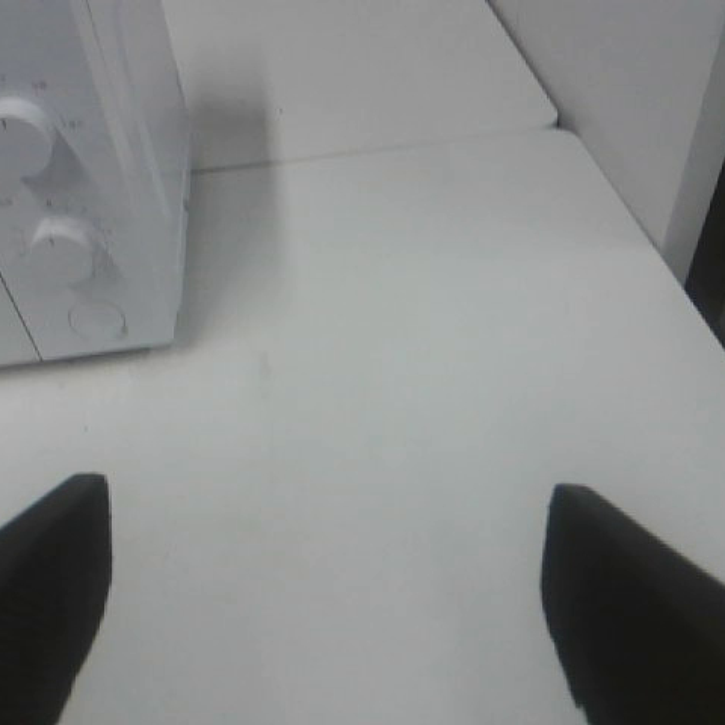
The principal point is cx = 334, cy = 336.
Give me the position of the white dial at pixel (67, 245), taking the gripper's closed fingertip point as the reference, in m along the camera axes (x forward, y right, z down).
(0.308, -0.151, -0.083)

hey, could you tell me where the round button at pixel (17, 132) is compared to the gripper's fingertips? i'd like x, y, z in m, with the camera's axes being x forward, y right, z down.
(0.257, -0.157, -0.132)

